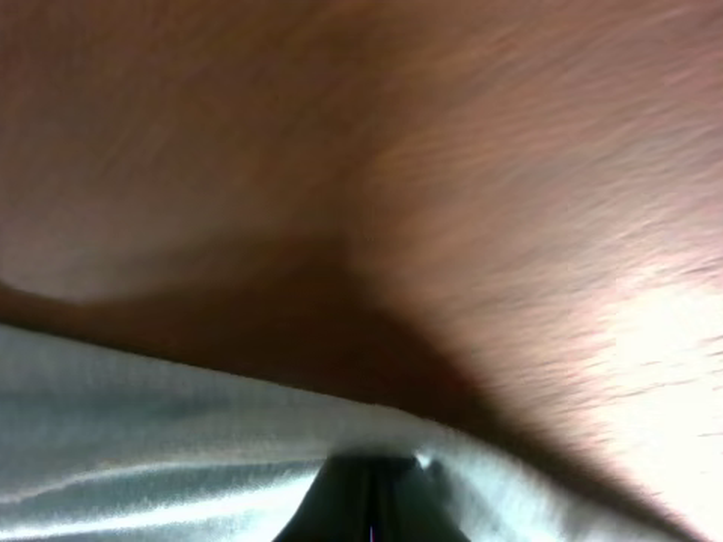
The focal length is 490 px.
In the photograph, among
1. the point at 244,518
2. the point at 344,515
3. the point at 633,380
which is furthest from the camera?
the point at 244,518

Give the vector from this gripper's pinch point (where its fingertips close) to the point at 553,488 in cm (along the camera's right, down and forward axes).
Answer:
(3.6, 0.8, 0.0)

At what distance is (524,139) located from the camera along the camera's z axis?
0.067m

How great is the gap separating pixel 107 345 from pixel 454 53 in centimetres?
7.7

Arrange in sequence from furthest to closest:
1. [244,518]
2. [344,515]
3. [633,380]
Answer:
[244,518] → [633,380] → [344,515]

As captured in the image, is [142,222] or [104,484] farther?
[104,484]

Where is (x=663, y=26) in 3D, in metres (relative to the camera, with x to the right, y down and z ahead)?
(0.038, -0.031, 0.060)

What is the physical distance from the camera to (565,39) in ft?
0.201

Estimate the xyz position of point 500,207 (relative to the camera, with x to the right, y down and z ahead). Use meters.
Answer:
(0.021, -0.009, 0.072)

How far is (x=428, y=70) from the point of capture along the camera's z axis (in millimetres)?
65

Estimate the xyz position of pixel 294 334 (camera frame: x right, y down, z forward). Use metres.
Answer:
(-0.012, 0.011, 0.085)

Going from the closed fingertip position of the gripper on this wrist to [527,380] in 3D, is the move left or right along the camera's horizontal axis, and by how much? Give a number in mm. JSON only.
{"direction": "right", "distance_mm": 27}

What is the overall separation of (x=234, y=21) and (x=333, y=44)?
13 mm

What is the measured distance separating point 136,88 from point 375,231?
4.0cm

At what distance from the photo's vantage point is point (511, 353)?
8.3cm

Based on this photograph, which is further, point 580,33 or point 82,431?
point 82,431

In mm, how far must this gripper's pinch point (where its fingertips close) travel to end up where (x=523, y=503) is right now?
33

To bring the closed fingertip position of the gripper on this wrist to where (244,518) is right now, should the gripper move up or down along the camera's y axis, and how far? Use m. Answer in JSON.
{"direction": "down", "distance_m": 0.018}

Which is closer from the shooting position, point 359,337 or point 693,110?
point 693,110

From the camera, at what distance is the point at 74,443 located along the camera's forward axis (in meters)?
0.098

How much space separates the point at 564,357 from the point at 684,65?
4.7cm

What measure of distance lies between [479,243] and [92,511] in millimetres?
100

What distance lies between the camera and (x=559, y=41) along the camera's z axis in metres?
0.062

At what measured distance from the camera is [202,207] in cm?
7.6

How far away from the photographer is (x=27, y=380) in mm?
94

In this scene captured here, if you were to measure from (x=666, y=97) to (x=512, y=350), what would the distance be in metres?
0.044

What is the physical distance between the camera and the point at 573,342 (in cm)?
8.0
